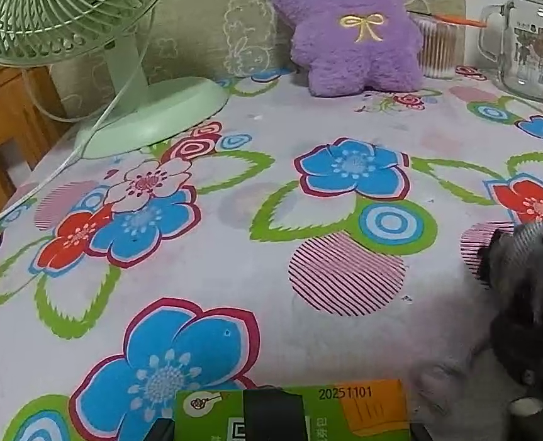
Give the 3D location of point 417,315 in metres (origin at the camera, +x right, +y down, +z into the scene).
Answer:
(0.062, 0.038, 0.151)

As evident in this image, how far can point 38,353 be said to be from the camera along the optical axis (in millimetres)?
165

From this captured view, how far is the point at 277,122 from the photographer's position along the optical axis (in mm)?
335

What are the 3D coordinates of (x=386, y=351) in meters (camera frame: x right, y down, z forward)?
(0.045, 0.050, 0.139)

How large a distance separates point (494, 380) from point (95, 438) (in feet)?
0.525

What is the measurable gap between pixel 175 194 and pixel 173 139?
0.104 meters

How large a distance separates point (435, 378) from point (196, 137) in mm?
281

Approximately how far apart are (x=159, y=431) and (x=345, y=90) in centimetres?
35.0

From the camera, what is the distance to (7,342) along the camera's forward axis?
0.176m

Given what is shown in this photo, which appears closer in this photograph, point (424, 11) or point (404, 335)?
point (404, 335)

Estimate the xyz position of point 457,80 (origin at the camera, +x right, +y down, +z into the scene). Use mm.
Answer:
(217, -185, 416)

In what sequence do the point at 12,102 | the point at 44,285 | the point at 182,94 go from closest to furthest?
the point at 44,285 → the point at 182,94 → the point at 12,102

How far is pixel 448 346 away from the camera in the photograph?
5.38 inches

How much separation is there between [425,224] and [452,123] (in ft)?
0.519

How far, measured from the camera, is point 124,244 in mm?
225

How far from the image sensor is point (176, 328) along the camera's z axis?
166 mm

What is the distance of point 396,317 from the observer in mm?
152

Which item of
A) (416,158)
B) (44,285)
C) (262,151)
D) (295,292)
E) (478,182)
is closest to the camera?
(295,292)

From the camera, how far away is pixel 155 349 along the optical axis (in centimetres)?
15.7

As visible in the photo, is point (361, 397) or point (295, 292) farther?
point (295, 292)

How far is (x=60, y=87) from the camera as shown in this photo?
48.1 cm

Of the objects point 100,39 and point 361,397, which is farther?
point 100,39

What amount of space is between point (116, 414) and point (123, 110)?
325 mm
